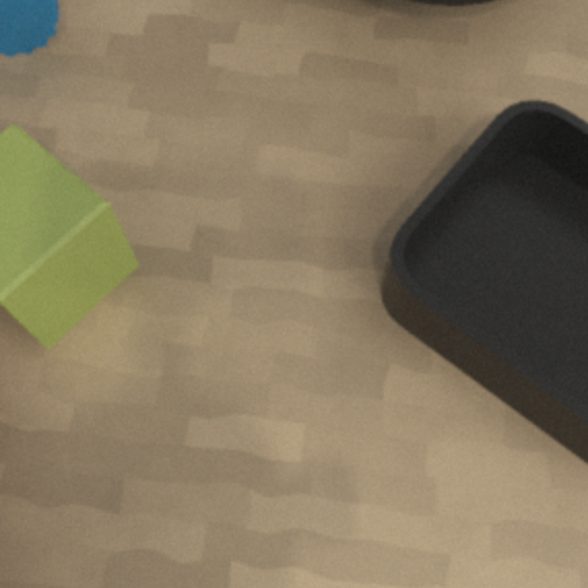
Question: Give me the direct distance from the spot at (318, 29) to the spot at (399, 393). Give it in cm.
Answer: 17.0 cm

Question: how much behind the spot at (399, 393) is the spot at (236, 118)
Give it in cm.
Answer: 4.9 cm

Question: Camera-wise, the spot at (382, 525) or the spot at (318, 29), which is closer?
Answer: the spot at (382, 525)

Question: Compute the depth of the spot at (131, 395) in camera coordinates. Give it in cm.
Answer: 24.4 cm

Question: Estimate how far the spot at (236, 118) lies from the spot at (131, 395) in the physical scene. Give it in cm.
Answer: 12.6 cm

